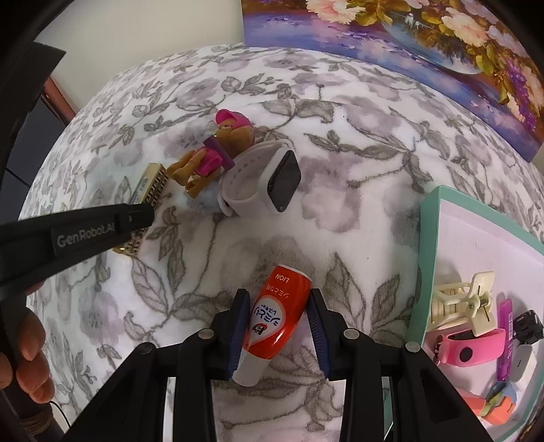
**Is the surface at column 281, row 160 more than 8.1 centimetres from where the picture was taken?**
yes

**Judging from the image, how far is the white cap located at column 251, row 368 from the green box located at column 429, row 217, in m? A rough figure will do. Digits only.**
0.15

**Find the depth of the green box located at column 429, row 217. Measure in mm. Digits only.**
114

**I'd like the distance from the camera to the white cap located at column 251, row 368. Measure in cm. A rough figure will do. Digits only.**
11

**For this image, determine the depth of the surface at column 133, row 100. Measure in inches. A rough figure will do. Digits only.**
9

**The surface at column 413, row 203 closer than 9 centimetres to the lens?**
no

